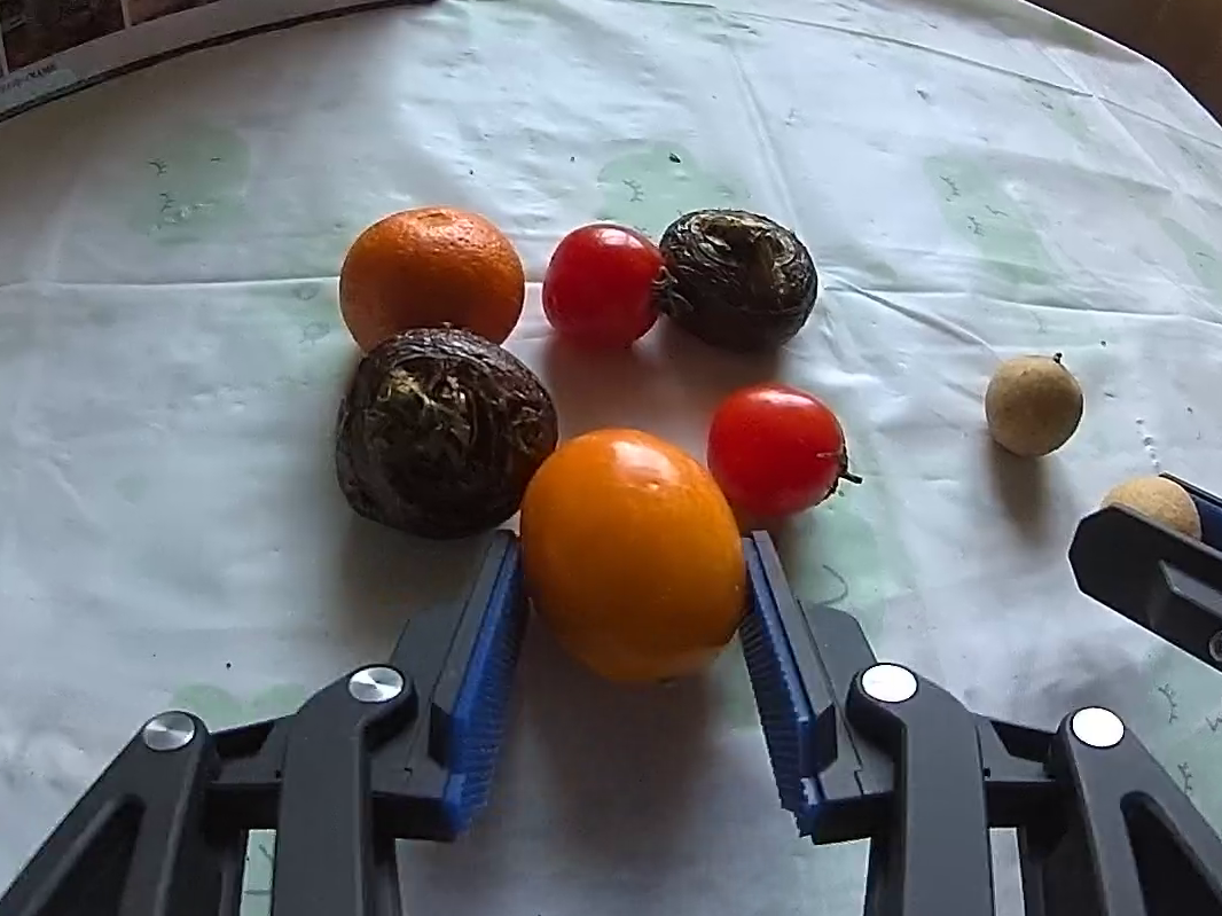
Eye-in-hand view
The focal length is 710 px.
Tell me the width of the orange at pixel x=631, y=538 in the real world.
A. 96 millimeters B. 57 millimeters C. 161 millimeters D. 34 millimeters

D. 34 millimeters

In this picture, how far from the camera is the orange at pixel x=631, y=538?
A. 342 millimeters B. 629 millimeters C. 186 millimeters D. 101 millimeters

D. 101 millimeters

